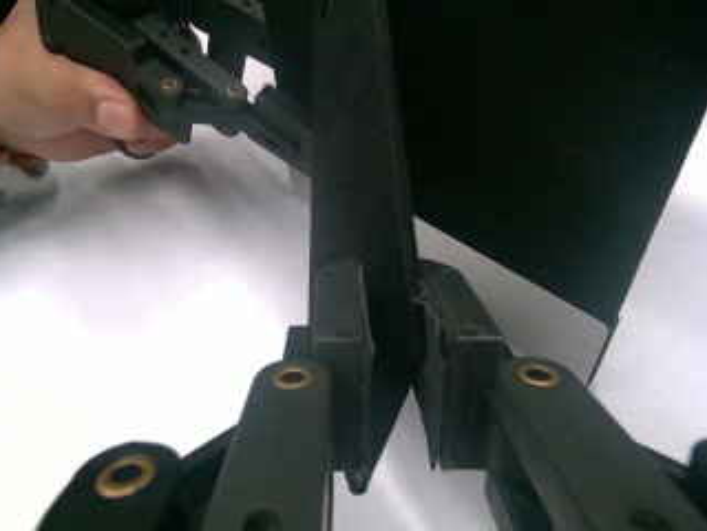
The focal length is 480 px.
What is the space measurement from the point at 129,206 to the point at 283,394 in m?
0.23

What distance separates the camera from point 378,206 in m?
0.10

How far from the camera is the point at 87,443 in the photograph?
0.556 feet

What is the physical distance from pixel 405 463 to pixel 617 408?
6.4cm

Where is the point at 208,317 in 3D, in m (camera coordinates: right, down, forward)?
(-0.060, 0.021, 0.197)

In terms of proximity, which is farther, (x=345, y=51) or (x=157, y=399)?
(x=157, y=399)

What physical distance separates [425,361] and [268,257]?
0.14 m

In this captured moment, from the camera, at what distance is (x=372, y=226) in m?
0.10

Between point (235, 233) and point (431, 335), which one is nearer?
point (431, 335)

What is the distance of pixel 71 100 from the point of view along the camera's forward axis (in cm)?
18.2

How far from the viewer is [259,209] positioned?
23.8cm

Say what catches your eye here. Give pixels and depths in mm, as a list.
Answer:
- stand leg [363,167]: 98 mm

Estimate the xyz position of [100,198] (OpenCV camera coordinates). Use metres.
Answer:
(-0.146, -0.039, 0.274)

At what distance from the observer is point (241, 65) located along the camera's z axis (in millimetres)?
216

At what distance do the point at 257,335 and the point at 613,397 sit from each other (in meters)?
0.12

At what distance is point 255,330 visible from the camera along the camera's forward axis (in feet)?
0.61

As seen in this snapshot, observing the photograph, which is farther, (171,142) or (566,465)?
(171,142)

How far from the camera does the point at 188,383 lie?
178 mm
